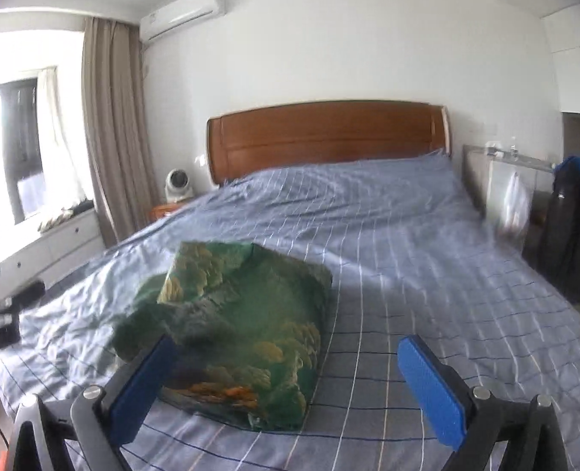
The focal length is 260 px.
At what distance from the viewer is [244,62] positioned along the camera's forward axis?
6.255 ft

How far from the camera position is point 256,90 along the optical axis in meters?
1.975

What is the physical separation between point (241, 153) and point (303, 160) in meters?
0.508

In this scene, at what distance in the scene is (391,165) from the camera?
1661mm

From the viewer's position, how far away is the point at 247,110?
192.8cm

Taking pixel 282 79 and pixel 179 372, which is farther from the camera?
pixel 282 79

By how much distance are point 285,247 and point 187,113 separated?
2042 mm

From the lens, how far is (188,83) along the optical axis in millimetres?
2050

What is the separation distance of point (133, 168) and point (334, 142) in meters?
1.834

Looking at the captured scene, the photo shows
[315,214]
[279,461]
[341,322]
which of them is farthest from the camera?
[315,214]

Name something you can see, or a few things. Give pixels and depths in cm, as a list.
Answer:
- bed (430,265): 62.2 cm

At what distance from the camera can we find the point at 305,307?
14.28 inches

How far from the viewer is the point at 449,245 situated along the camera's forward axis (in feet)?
2.370

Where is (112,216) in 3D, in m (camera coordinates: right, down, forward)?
(-1.537, -0.202, 1.915)

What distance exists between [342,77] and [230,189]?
1252mm

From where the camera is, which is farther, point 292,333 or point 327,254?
point 327,254

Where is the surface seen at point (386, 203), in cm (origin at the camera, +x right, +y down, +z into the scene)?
(48.4, -17.0, 126.0)

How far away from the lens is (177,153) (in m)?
2.313
